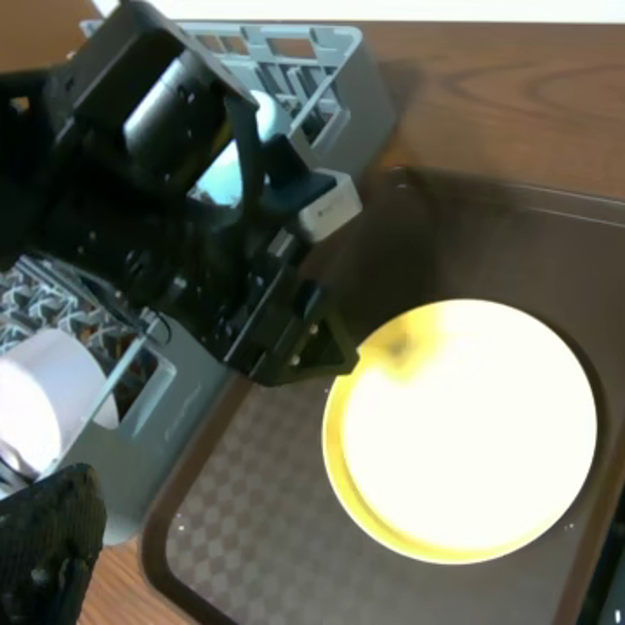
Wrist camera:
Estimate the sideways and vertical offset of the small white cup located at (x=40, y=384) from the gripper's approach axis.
23.7 cm left and 14.1 cm down

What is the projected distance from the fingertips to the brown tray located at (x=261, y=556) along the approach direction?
21.2 cm

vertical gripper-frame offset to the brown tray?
24.7 cm down

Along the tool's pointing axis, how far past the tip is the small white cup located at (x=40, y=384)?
26.4 cm

